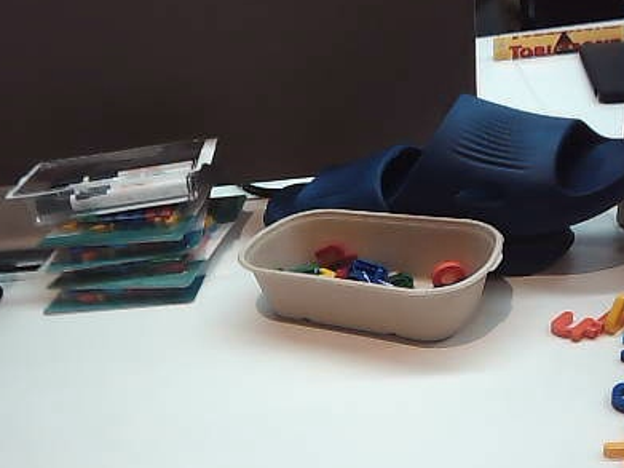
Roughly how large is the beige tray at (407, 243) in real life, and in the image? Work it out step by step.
True size ≈ 17.5 cm
Edge pixels: (241, 263), (484, 283)
Size in the image = √((484 - 241)² + (283 - 263)²) = 244 px
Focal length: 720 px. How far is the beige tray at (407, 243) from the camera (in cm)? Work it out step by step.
Distance = focal length × true size / size in the image = 720 × 17.5 / 244 = 51.6 cm
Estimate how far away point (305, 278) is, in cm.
49.6
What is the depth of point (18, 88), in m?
0.724
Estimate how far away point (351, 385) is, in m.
0.460
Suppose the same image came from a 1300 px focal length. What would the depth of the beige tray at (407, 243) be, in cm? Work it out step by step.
Distance = focal length × true size / size in the image = 1300 × 17.5 / 244 = 93.2 cm
